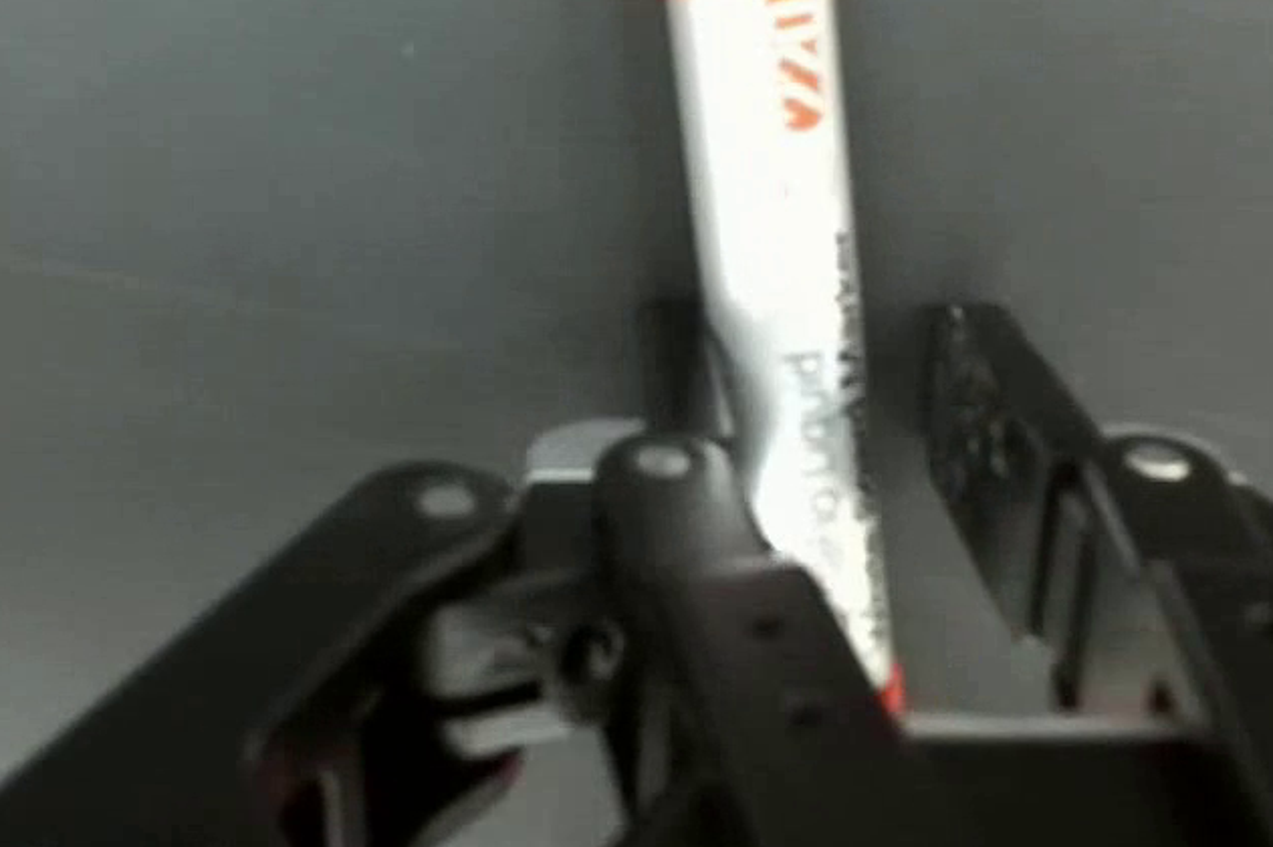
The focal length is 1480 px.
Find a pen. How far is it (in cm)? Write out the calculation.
Pixel: (769, 168)
Edge pixels: (705, 308), (859, 289)
Size in pixels = sqrt((859 - 705)^2 + (308 - 289)^2) = 155 px
Physical size: about 1.6 cm
Depth = focal length * physical size / size in pixels = 1480 * 1.6 / 155 = 15.3 cm
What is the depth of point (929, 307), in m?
0.170
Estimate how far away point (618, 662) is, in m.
0.120
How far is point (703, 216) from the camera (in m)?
0.156
